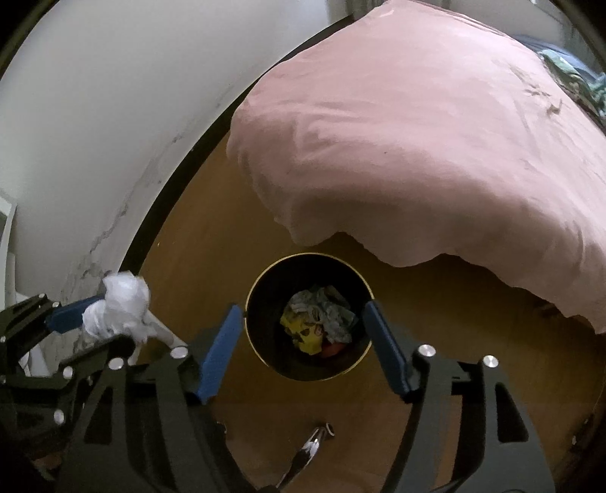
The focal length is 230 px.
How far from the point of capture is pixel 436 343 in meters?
0.52

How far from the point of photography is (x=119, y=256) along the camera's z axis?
2.342 ft

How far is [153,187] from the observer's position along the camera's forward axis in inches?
30.41

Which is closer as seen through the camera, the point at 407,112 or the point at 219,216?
the point at 407,112

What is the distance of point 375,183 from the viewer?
27.9cm

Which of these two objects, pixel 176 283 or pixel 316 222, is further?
pixel 176 283

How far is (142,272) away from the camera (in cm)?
77.7

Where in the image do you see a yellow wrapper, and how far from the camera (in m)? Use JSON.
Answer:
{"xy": [303, 330], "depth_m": 0.528}

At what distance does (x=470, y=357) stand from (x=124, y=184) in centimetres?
126.5

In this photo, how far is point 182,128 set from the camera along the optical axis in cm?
77.7

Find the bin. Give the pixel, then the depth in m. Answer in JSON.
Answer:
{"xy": [264, 288], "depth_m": 0.455}

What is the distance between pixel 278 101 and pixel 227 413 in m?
0.80

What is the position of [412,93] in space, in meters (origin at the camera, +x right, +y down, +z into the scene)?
(0.204, -0.294, 0.332)

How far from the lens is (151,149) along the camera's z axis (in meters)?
0.69

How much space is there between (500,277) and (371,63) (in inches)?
21.42

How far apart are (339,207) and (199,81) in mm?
902

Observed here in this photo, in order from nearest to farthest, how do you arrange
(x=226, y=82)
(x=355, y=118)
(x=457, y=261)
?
(x=355, y=118), (x=457, y=261), (x=226, y=82)

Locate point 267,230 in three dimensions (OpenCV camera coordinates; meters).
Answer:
(-0.118, -0.061, 0.731)

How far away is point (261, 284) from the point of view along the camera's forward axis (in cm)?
44.2
